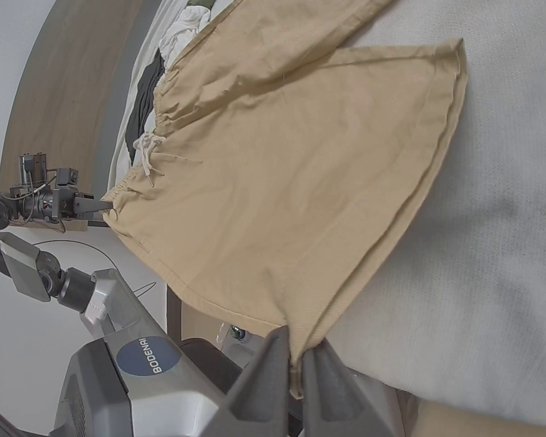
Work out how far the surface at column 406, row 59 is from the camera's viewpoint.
150 mm
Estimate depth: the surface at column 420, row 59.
142 mm
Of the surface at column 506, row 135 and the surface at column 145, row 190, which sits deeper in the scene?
The surface at column 145, row 190
